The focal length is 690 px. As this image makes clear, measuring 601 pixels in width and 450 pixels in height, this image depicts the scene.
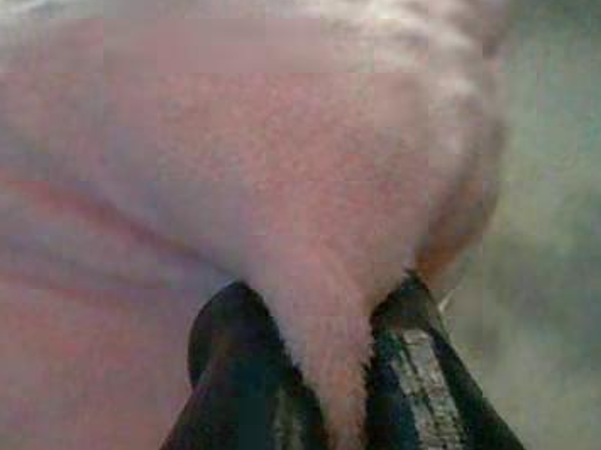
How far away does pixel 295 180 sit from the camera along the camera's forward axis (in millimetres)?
82

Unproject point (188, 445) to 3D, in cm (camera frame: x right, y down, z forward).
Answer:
(-1.0, 2.0, 6.0)

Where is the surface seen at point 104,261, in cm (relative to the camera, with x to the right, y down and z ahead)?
(-3.0, 0.6, 10.3)

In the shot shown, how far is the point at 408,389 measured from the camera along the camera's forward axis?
64 mm

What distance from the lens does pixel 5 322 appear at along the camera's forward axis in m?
0.104

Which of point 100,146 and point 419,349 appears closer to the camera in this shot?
point 419,349

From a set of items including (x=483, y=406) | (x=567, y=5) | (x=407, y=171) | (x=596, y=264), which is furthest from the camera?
(x=567, y=5)

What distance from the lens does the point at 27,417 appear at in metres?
0.094

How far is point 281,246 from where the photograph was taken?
7.4cm

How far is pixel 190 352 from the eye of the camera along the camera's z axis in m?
0.075

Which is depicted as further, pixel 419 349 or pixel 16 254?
pixel 16 254

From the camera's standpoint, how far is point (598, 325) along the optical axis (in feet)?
1.837

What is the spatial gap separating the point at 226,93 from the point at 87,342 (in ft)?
0.139

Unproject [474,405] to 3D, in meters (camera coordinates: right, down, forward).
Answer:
(0.016, 0.017, 0.065)

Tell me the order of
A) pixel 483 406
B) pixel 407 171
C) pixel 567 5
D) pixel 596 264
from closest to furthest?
pixel 483 406
pixel 407 171
pixel 596 264
pixel 567 5

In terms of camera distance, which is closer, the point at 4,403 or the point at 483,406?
the point at 483,406

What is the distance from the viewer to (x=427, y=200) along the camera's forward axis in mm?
92

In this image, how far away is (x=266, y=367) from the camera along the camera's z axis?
0.064 meters

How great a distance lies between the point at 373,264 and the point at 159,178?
0.033 meters

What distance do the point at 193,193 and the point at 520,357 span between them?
1.648 ft

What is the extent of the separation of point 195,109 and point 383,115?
26 mm

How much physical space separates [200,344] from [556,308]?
547 mm
